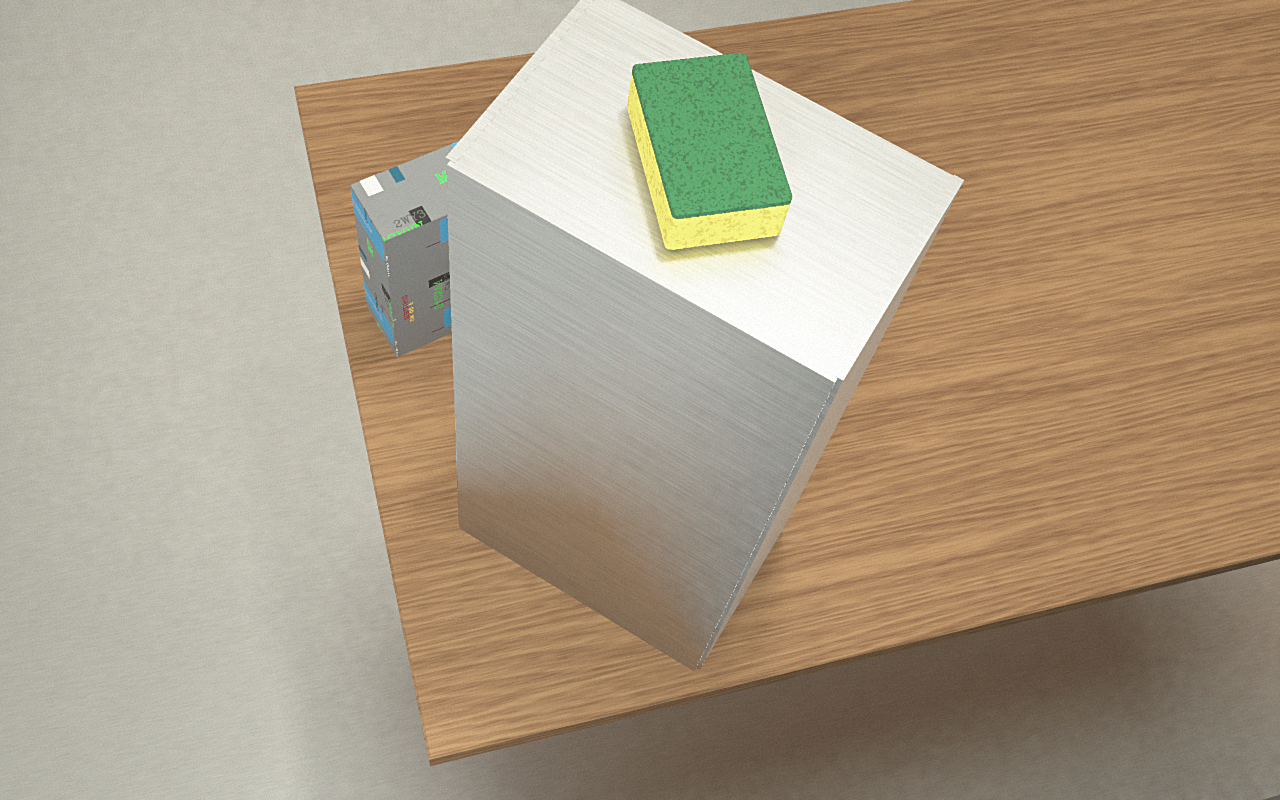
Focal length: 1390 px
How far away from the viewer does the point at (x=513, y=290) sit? The camera is 0.89m from the point at (x=513, y=290).
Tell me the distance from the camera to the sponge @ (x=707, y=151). Roughly 0.79m from the viewpoint.
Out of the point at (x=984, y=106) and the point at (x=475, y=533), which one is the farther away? It's the point at (x=984, y=106).
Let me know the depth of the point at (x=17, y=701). Somewhere near 1.97m.
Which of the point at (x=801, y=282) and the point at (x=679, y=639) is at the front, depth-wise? The point at (x=801, y=282) is in front.
